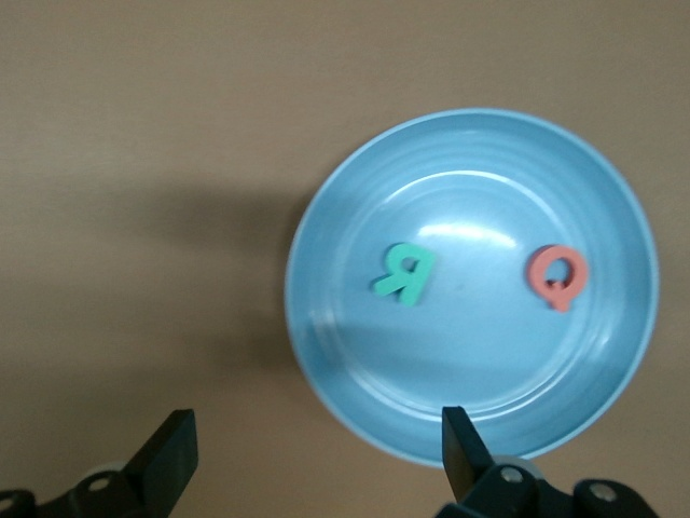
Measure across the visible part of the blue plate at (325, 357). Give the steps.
Real span ≈ 19.6 cm
Edge pixels: (284, 303), (657, 268)
Span in pixels = √((657 - 284)² + (303 - 268)²) = 375 px
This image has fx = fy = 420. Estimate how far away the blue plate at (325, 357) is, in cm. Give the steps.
Depth = focal length × real span / span in pixels = 420 × 19.6 / 375 = 22.0 cm
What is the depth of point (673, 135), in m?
0.232
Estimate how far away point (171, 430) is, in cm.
13.1
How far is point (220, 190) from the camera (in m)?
0.247
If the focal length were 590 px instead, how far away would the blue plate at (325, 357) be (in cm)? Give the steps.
Depth = focal length × real span / span in pixels = 590 × 19.6 / 375 = 30.8 cm
